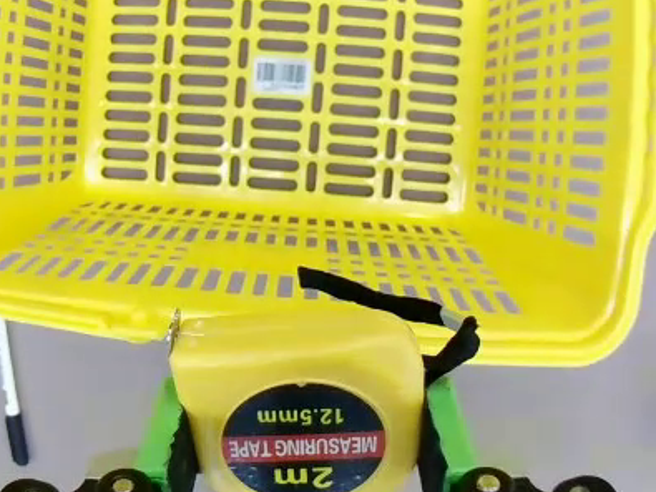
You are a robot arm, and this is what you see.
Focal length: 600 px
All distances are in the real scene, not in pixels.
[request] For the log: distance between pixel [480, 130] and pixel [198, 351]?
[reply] About 32.5cm, straight-line.
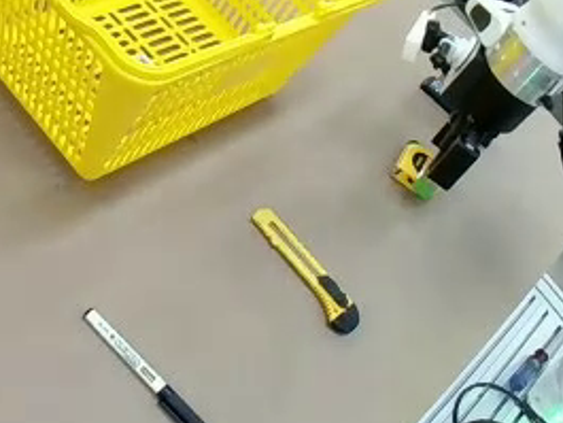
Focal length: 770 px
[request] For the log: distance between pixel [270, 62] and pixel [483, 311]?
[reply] About 35.3cm, straight-line.
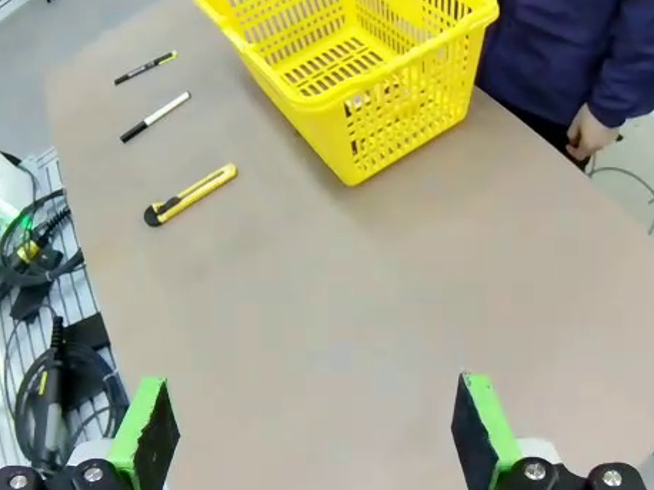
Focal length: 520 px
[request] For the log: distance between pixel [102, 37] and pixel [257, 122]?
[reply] About 54.9cm, straight-line.
